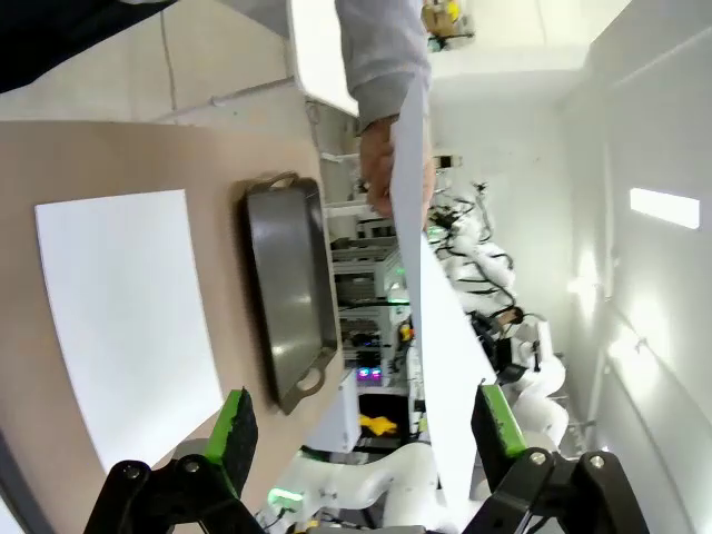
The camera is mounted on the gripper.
Camera distance of point (654, 402)? Spell it out.

two hundred thirty-nine centimetres

Depth to point (672, 320), please. Spell it out.

two hundred nineteen centimetres

Which is closer to the camera if you compare point (154, 65) and point (340, 167)?

point (154, 65)

Would you say point (176, 288) sits under 90 centimetres away from the camera?

yep

Looking at this photo, is point (622, 198) farther from the camera than point (30, 243)?

yep

